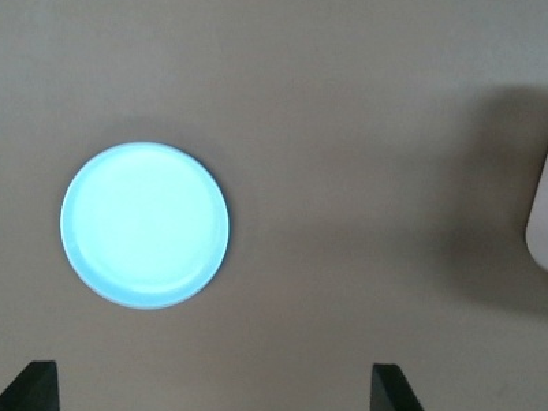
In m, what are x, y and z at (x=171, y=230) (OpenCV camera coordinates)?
(-0.117, 0.028, 0.599)

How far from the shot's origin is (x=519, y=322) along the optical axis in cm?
64.4

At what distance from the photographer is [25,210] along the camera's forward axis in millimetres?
588

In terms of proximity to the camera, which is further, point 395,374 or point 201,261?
point 201,261

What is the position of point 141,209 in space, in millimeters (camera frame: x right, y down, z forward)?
(-150, 5, 594)

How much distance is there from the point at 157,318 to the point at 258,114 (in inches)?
10.46

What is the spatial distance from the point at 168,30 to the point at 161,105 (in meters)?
0.081

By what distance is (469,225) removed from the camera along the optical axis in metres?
0.618

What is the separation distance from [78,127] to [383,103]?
33.8 centimetres

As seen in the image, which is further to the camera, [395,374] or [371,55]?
[371,55]

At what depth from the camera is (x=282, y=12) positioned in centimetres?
56.3

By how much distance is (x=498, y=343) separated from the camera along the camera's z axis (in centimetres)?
64.7

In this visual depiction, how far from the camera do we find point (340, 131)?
1.937 feet

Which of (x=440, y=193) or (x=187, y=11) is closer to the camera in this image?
(x=187, y=11)

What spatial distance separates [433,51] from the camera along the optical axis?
579 mm

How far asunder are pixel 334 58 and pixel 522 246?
0.308 m

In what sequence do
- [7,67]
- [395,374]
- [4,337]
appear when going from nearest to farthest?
[395,374], [7,67], [4,337]

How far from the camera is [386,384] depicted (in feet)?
0.451

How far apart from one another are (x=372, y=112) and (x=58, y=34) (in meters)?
0.352

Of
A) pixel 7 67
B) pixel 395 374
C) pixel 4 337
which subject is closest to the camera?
pixel 395 374

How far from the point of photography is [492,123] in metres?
0.597

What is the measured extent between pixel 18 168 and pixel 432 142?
0.465 m

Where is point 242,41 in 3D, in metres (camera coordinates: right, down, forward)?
(-0.034, -0.177, 0.567)
